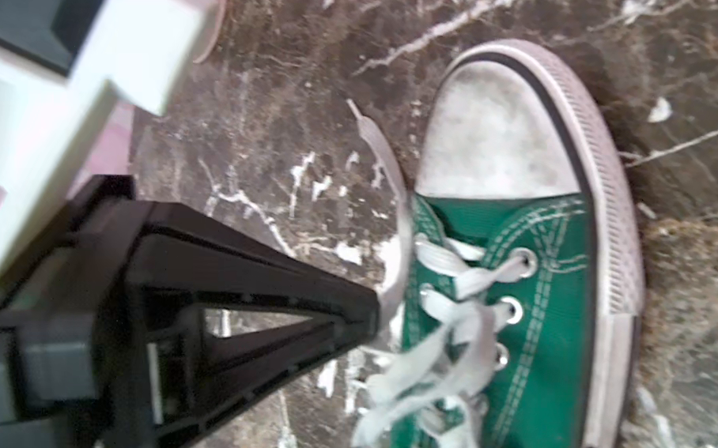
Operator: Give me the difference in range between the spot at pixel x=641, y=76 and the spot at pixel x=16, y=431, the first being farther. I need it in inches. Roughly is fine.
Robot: 1 inch
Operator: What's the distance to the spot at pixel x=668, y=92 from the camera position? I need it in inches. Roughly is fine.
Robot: 6 inches
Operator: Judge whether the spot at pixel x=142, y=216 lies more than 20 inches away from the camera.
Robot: No
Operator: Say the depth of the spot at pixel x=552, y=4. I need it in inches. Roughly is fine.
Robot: 8 inches
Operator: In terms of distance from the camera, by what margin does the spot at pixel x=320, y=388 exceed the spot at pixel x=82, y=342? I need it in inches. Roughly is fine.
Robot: 8 inches
